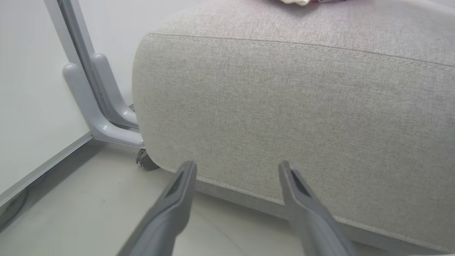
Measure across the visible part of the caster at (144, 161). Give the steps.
True size ~ 5.4 cm
Edges: (138, 153), (151, 170)
Apparent size = sqrt((151 - 138)**2 + (170 - 153)**2) = 21 px
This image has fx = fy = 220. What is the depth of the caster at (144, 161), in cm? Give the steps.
Depth = focal length * true size / apparent size = 220 * 5.4 / 21 = 56.6 cm
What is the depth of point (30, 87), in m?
0.394
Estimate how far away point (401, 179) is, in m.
0.233
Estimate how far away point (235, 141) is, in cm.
28.6
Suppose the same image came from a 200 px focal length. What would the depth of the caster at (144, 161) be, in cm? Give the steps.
Depth = focal length * true size / apparent size = 200 * 5.4 / 21 = 51.4 cm
